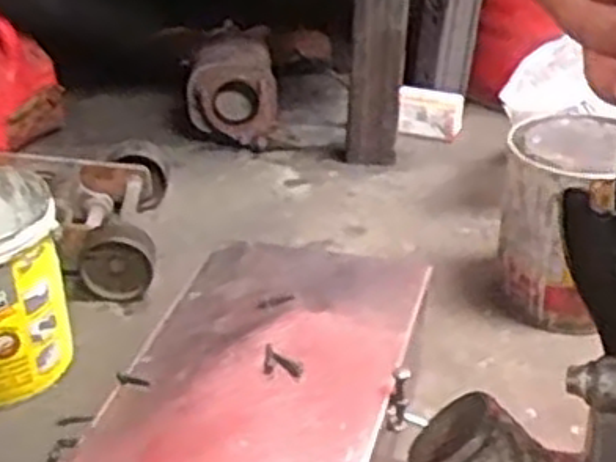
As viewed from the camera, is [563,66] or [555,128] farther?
[563,66]

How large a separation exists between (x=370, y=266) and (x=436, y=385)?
154 millimetres

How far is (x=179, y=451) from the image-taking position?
80.1 cm

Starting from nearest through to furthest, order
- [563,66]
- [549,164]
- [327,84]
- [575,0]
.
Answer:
[575,0] → [549,164] → [563,66] → [327,84]

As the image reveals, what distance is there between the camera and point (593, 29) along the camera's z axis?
24.9 centimetres

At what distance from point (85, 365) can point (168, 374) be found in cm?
20.8

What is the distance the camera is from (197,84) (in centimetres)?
146.2

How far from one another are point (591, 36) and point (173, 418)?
0.645 m

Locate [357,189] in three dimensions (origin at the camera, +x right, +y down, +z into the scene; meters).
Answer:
(0.071, -0.060, 1.407)

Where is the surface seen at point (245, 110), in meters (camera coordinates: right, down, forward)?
(-0.095, -0.183, 1.483)

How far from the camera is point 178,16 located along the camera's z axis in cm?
158.6

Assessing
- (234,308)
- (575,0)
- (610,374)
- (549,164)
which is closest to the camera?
(575,0)

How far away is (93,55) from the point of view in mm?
1569

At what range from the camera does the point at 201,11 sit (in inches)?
64.29

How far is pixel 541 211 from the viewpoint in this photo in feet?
3.429

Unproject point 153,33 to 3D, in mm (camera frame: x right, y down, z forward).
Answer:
(-254, -323, 1594)

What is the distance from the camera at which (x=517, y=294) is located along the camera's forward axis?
1.121 meters

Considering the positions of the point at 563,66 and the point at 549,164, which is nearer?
the point at 549,164

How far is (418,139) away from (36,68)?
1.978ft

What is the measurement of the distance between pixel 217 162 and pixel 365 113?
0.236 metres

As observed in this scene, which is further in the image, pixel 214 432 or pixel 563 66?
pixel 563 66

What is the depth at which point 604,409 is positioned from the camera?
0.275 m

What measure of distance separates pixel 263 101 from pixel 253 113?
24 millimetres
